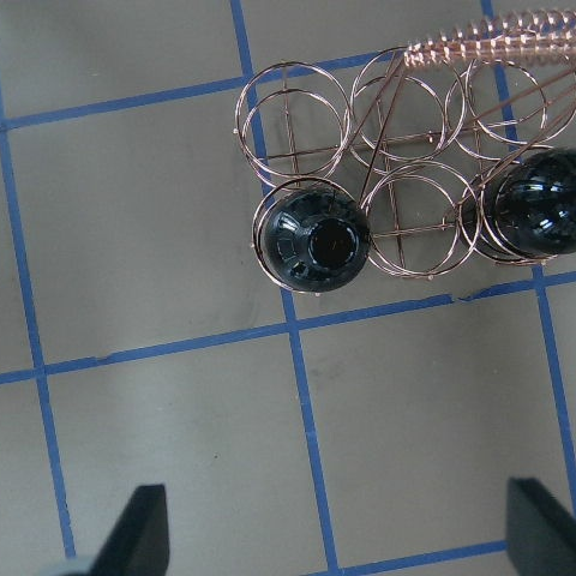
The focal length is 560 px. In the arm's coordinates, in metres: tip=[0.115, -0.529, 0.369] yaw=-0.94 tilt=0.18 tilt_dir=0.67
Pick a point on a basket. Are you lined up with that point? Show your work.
Basket: at (409, 157)
Going straight down, the gripper lands at: (310, 376)
Error right in the image ≈ 0.100 m
Error up in the image ≈ 0.204 m
Image right, in the arm's axes = (cos(yaw), sin(yaw)) = (cos(-0.94), sin(-0.94)) = (0.590, -0.808)
Image up, in the arm's axes = (-sin(yaw), cos(yaw)) = (0.808, 0.590)
Move = error right * image right + error up * image up = 0.100 * (0.590, -0.808) + 0.204 * (0.808, 0.590) = (0.224, 0.040) m
Goal = tip + move = (0.115, -0.529) + (0.224, 0.040) = (0.339, -0.489) m
Length of the move = sqrt(0.224^2 + 0.040^2) = 0.228 m
Lined up (within 0.02 m)? 0.228 >= 0.02, so no
